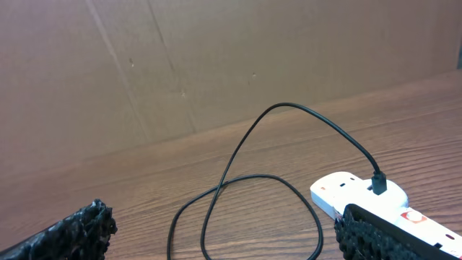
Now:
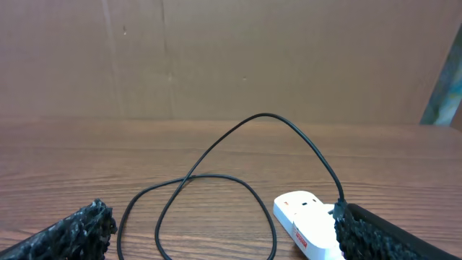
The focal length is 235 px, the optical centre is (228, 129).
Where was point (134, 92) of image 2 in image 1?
[155, 117]
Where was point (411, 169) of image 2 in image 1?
[459, 120]
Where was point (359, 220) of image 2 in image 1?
on the gripper
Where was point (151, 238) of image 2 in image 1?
[199, 251]
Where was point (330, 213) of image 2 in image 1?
[369, 189]
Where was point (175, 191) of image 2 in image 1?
[211, 201]
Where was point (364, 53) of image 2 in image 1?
[372, 13]
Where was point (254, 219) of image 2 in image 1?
[294, 211]
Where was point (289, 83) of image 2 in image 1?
[299, 66]
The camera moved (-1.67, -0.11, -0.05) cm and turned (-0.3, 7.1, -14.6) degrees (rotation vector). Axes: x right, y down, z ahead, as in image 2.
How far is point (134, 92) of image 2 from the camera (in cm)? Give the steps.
In image 1: (155, 117)
Lens distortion: small
With the camera's turn undone = (155, 117) rotated by (0.3, -7.1, 14.6) degrees = (128, 93)
Parallax in x = 128 - 134 = -6 px, too small to triangulate
Depth by eye ≈ 62.2 cm
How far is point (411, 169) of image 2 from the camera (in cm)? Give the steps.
In image 1: (459, 120)
Lens distortion: small
With the camera's turn undone = (459, 120) rotated by (0.3, -7.1, 14.6) degrees = (404, 169)
Parallax in x = 404 - 411 = -7 px, too small to triangulate
Depth by eye ≈ 43.8 cm
